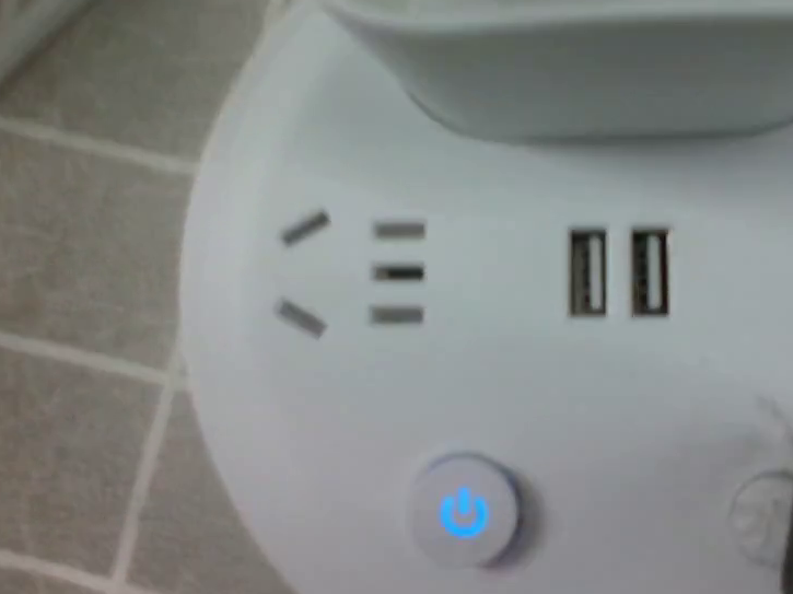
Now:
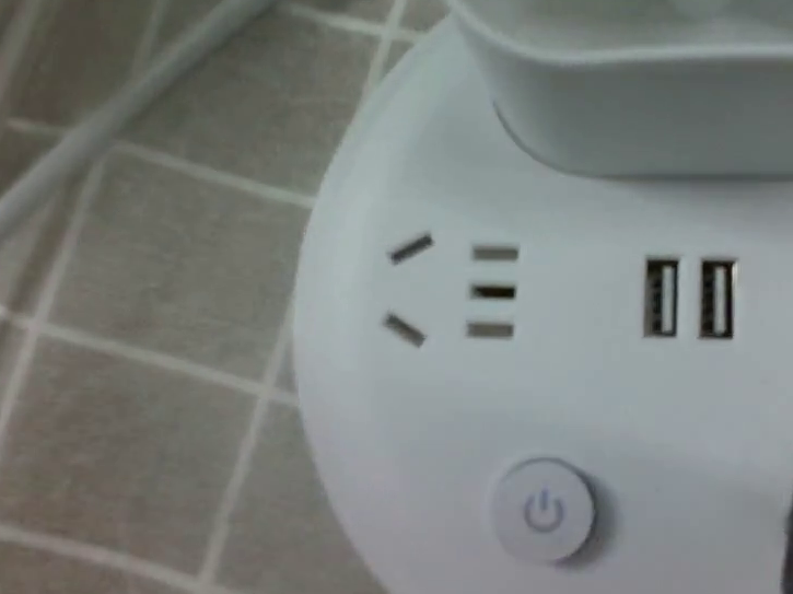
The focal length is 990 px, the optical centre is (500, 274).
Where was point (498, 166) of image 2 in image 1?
[400, 129]
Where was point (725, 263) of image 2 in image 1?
[659, 232]
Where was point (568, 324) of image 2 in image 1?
[484, 307]
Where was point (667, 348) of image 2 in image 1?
[595, 328]
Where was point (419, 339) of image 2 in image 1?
[318, 328]
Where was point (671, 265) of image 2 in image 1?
[598, 236]
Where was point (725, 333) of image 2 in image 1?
[661, 309]
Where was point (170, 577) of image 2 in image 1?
[80, 578]
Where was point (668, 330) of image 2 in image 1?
[597, 308]
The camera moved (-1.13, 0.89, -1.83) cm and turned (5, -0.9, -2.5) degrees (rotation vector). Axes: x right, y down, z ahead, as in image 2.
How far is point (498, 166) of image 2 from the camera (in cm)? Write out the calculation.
In image 1: (400, 129)
Lens distortion: small
Corrected for the turn = (400, 129) rotated by (-5, 0.9, 2.5) degrees = (421, 213)
Shift in x = 421 - 498 = -77 px
Pixels from centre = 421 - 500 = -79 px
Depth = (focal length * move right - pixels from centre * move ahead) / shift = (990 * (-1.13) - (-79) * (-1.83)) / (-77) = (-1118.7 - 144.57) / (-77) = -1263.27 / (-77) = 16.4 cm
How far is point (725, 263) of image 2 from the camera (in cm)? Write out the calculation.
In image 1: (659, 232)
Lens distortion: small
Corrected for the turn = (659, 232) rotated by (-5, 0.9, 2.5) degrees = (675, 326)
Shift in y = 326 - 263 = 63 px
Pixels from centre = 326 - 274 = 52 px
Depth = (focal length * move down - pixels from centre * move ahead) / shift = (990 * 0.89 - 52 * (-1.83)) / 63 = (881.1 - (-95.16)) / 63 = 976.26 / 63 = 15.5 cm
